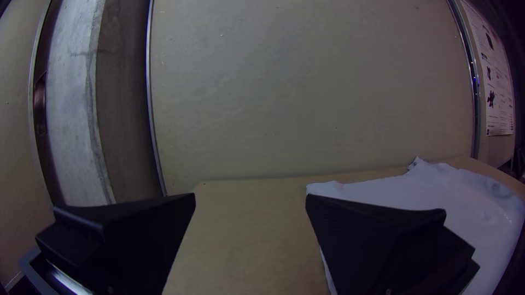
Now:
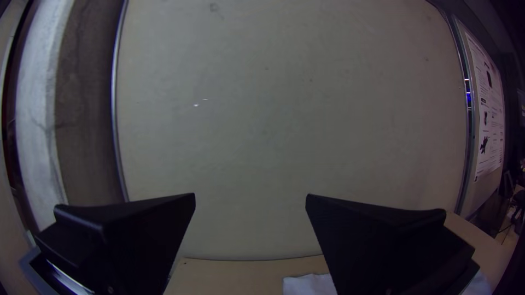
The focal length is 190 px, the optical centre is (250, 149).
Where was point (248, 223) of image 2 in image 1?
[267, 136]
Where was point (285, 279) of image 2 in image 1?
[306, 187]
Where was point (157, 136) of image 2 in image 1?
[186, 63]
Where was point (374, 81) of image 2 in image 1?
[367, 19]
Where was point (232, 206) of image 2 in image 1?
[252, 118]
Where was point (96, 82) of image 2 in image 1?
[133, 29]
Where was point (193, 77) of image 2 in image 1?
[219, 17]
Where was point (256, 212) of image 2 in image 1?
[275, 123]
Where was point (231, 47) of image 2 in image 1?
out of view
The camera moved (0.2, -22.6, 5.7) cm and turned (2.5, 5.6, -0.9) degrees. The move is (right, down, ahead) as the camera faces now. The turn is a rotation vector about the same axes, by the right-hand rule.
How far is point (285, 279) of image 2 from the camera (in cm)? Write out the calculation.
Match in image 1: (306, 187)
Lens distortion: too large to triangulate
Depth ≈ 40.3 cm
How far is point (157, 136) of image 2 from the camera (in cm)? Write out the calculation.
Match in image 1: (186, 63)
Lens distortion: too large to triangulate
Depth ≈ 47.8 cm
